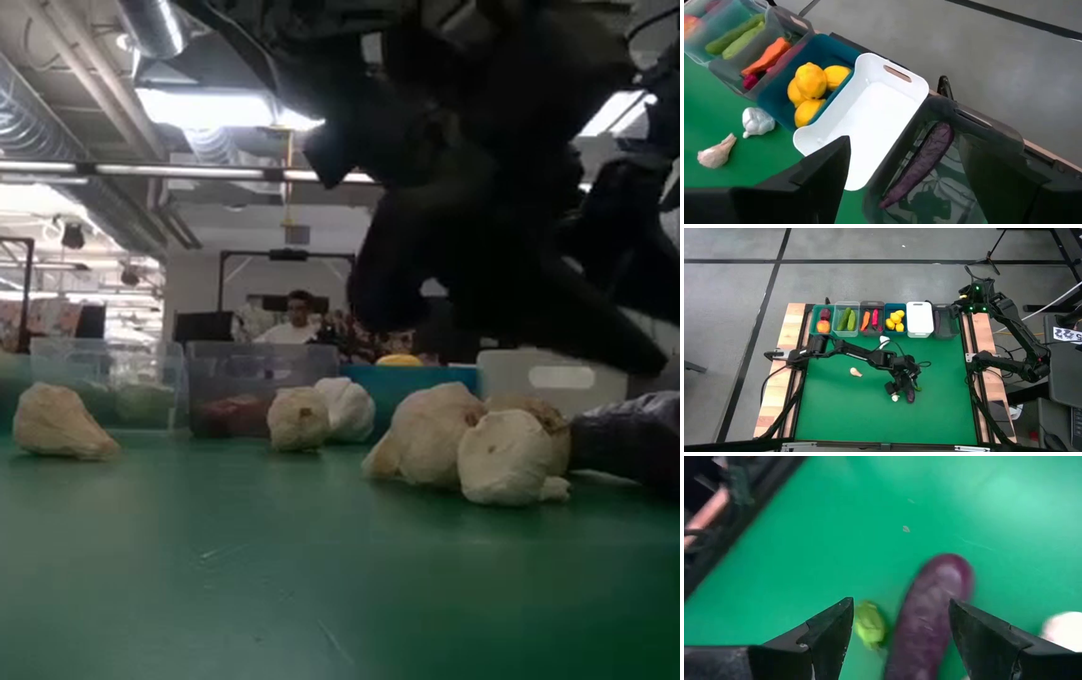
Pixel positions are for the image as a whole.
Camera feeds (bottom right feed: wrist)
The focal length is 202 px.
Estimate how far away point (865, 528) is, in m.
0.22
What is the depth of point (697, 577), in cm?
28.1
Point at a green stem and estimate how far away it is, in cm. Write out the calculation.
Position in the image: (869, 625)
Edges: (859, 606), (879, 646)
Size in the image = sqrt((879 - 859)^2 + (646 - 606)^2) = 45 px
Real size: about 3.7 cm
Distance = focal length * real size / size in the image = 202 * 3.7 / 45 = 16.6 cm
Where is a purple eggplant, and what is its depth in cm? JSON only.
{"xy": [930, 618], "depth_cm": 12.8}
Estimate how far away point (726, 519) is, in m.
0.30
